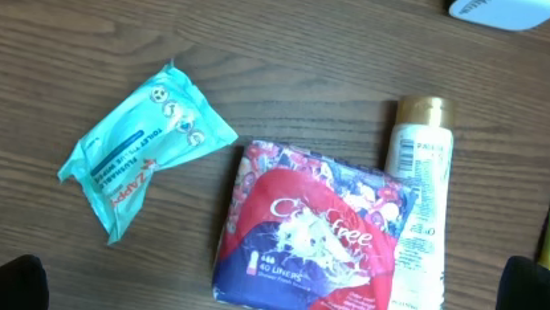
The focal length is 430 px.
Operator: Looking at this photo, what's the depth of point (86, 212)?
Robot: 0.341 m
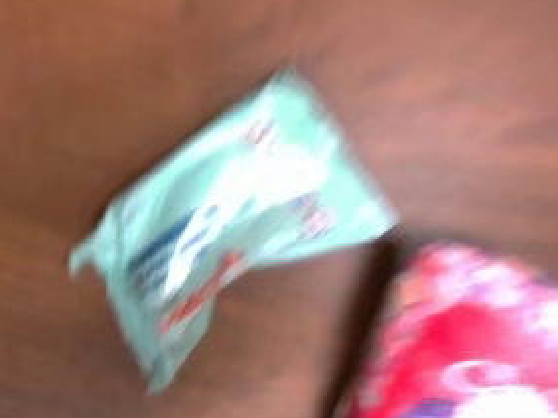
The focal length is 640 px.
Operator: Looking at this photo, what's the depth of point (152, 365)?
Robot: 0.270 m
